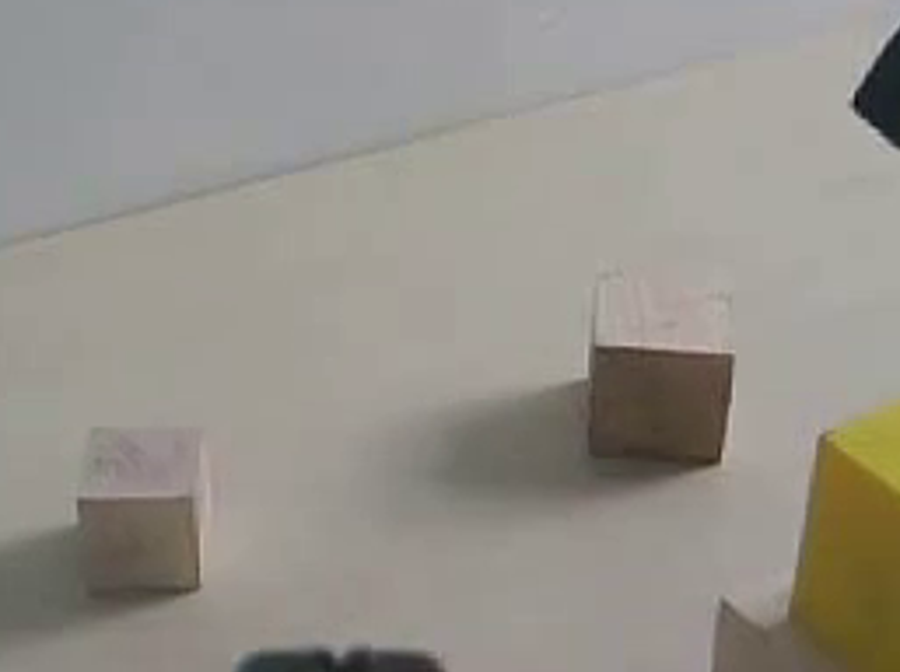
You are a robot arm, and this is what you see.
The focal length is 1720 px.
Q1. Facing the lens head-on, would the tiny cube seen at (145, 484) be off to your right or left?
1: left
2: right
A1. 2

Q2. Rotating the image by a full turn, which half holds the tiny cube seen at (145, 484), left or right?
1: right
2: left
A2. 2

